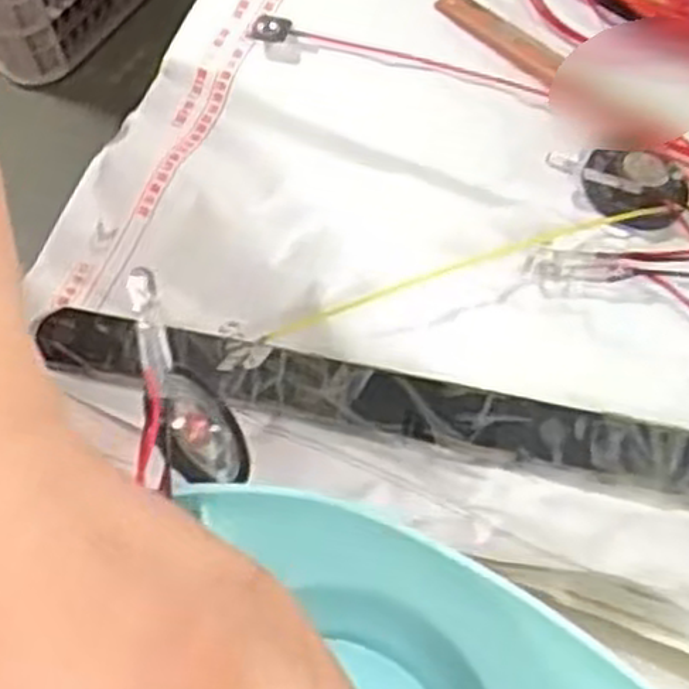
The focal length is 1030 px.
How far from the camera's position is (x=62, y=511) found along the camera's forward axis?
15.7cm

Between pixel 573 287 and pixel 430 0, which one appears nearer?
pixel 573 287

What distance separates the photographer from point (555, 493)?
0.875 feet

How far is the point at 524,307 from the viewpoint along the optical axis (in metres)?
0.284

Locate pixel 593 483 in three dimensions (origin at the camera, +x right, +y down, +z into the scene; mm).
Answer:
(61, 34, 266)

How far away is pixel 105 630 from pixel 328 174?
17.0 centimetres

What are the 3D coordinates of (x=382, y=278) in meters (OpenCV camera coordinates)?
(0.010, -0.018, 0.282)

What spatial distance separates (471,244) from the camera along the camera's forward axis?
0.283 m

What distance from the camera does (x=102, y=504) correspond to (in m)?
0.163

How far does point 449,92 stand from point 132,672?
19.8cm

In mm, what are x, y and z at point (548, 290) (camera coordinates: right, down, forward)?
(54, -15, 281)

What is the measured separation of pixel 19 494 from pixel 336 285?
142 mm

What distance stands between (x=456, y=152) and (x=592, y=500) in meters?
0.099

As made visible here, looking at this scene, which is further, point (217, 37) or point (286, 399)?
point (217, 37)

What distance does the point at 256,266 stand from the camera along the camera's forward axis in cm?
28.7

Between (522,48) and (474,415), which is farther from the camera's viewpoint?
(522,48)

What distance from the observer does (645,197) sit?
0.903 ft

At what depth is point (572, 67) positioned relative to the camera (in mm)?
301

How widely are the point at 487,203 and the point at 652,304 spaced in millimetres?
51

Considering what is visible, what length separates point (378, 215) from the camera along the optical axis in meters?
0.287
